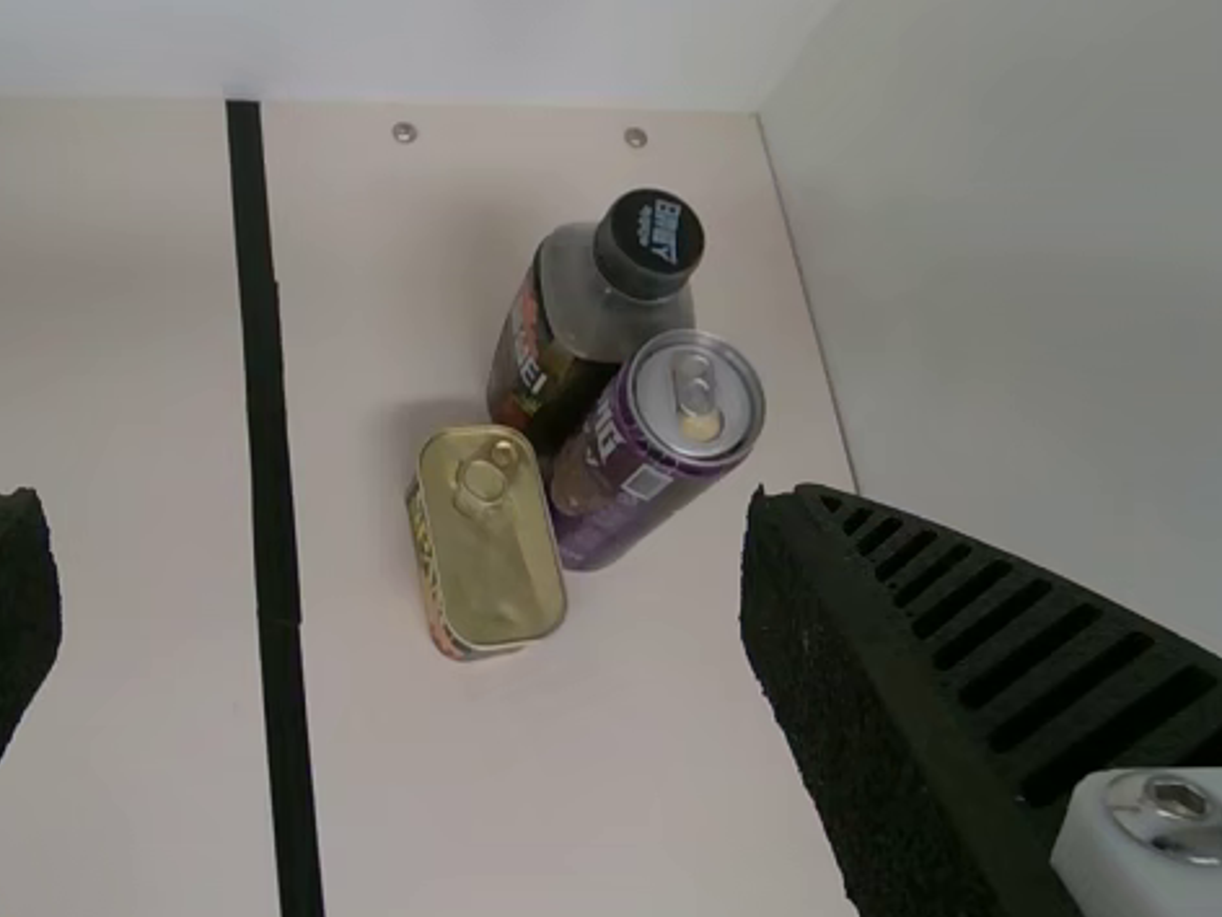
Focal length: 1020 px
the black cap est. width: 0.038 metres
the can at (674, 426) width, estimated: 0.052 metres
